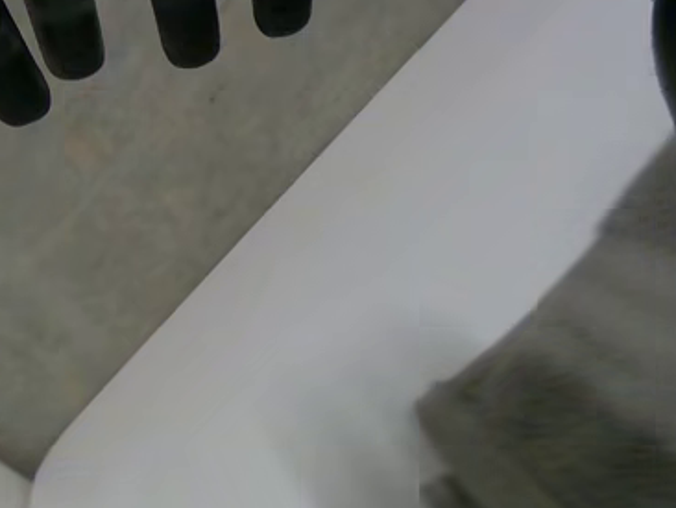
Comparing how far pixel [394, 187] and pixel [95, 235] are from the camera, the nearer is pixel [394, 187].
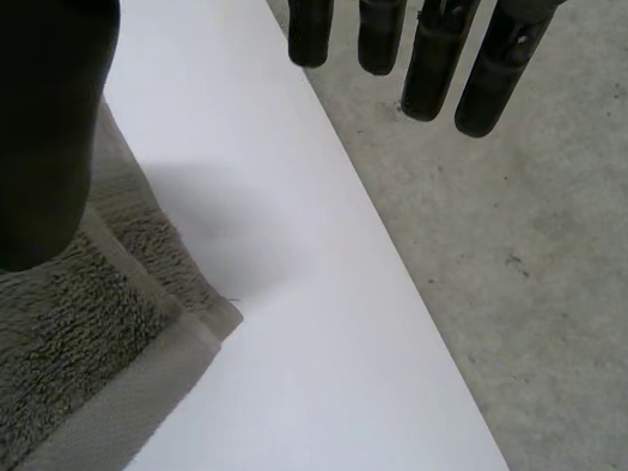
Comparing how far pixel [305, 210] and pixel [451, 293] are from the camera, the nearer is pixel [305, 210].
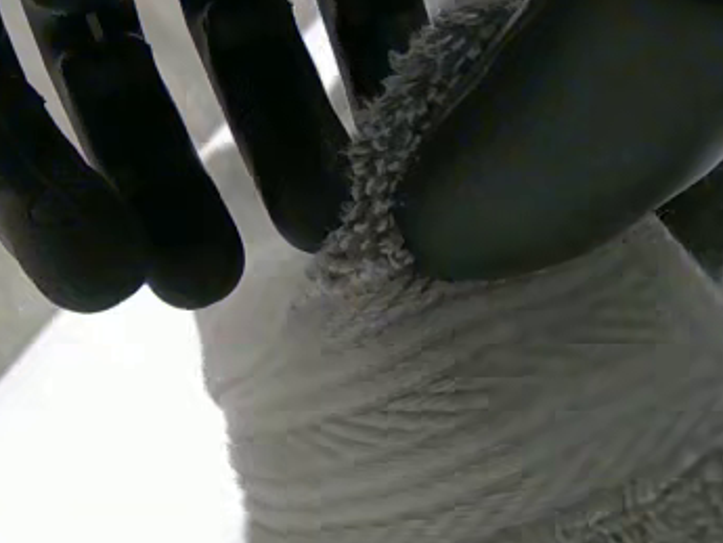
Comparing how far pixel [19, 357] and pixel [78, 395] are from the camera, the nearer is pixel [78, 395].
